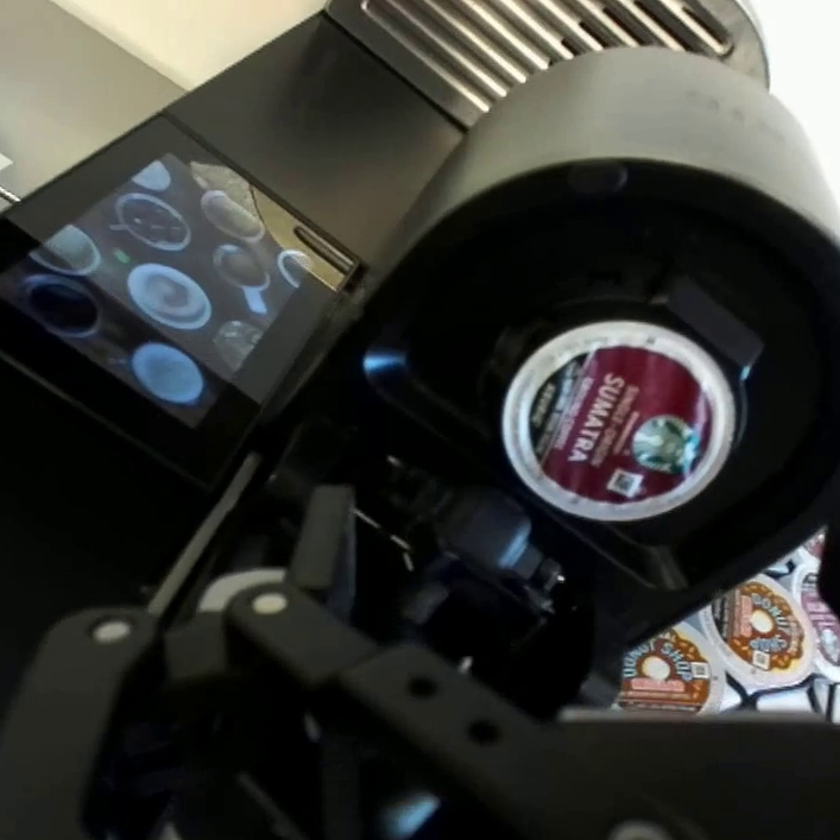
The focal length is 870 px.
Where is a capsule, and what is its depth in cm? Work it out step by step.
Location: (620, 422)
Edges: (500, 421), (737, 421)
Apparent span = 737 - 500 = 237 px
Physical span ≈ 5.1 cm
Distance = focal length * physical span / apparent span = 870 * 5.1 / 237 = 18.7 cm
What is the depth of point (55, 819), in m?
0.080
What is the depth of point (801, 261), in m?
0.177
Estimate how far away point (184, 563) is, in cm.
20.0
